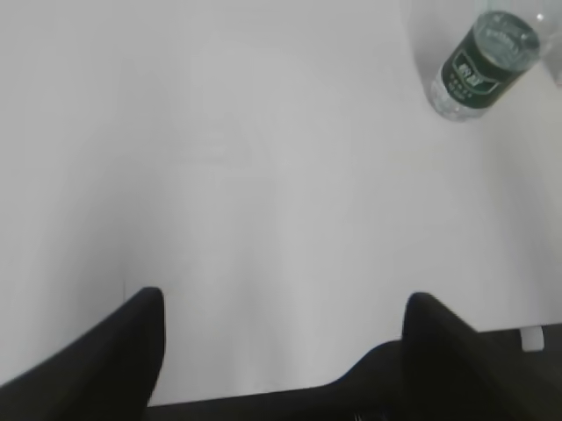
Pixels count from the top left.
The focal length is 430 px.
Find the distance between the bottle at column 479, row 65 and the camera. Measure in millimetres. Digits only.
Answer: 339
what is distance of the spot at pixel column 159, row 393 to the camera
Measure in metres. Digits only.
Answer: 0.28
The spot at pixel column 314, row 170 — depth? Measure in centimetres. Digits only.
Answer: 36
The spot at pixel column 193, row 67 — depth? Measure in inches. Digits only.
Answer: 15
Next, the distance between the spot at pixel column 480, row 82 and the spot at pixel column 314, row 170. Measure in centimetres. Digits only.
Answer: 15
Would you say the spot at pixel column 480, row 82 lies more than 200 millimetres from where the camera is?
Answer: Yes.
